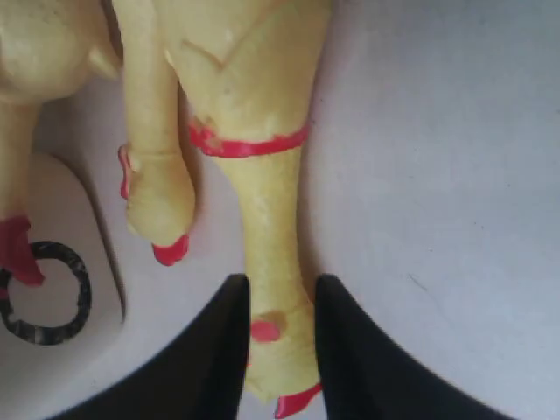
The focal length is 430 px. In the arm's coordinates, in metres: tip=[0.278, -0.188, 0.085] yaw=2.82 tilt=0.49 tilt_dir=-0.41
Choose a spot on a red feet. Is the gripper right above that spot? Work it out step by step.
Red feet: pixel (16, 257)
Where the gripper would land: (382, 199)
Gap right in the picture ≈ -0.176 m
Gap up in the picture ≈ -0.040 m
Picture right, in the arm's axes = (cos(yaw), sin(yaw)) = (cos(2.82), sin(2.82)) = (-0.949, 0.316)
Picture up, in the arm's axes = (-sin(yaw), cos(yaw)) = (-0.316, -0.949)
Move = gap right × picture right + gap up × picture up = -0.176 × (-0.949, 0.316) + (-0.040) × (-0.316, -0.949) = (0.180, -0.018) m
Target = tip + move = (0.278, -0.188) + (0.180, -0.018) = (0.458, -0.206) m
Distance to move = √(0.180² + (-0.018)²) = 0.181 m
Lined up (within 0.02 m)? 0.181 ≥ 0.02, so no
